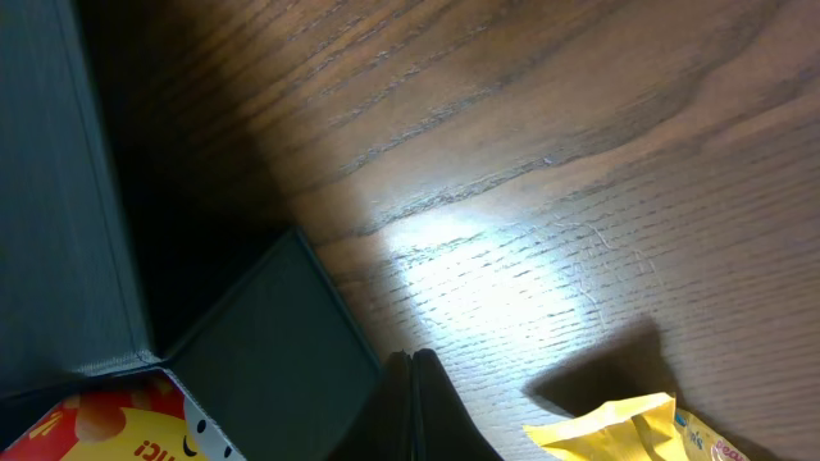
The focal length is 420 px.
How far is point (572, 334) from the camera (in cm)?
17.6
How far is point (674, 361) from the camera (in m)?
0.17
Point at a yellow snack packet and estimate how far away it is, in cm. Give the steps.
Position in the image: (633, 430)
Opposite edges: (524, 427), (707, 427)
Size in the image = 707 − 524 = 183 px
Actual size ≈ 7.9 cm
Depth = focal length × actual size / size in the image = 420 × 7.9 / 183 = 18.1 cm
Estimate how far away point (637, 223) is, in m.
0.15
